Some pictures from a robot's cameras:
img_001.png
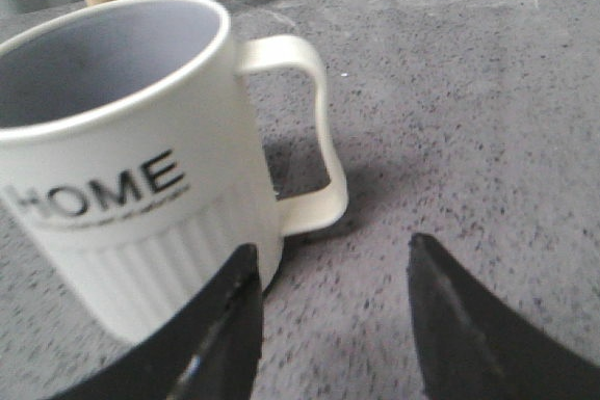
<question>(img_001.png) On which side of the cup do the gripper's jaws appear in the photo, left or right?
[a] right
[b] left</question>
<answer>a</answer>
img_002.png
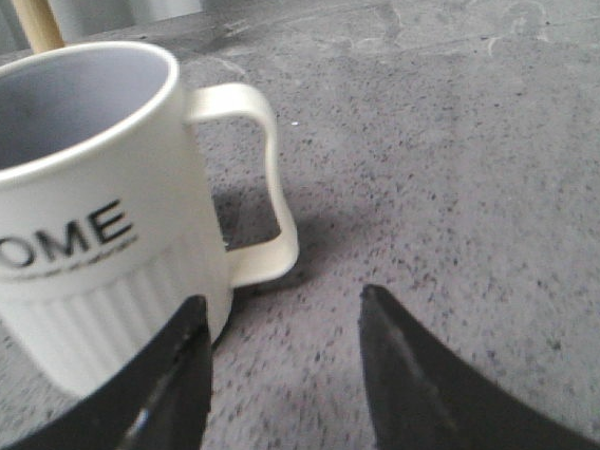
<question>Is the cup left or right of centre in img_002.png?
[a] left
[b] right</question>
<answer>a</answer>
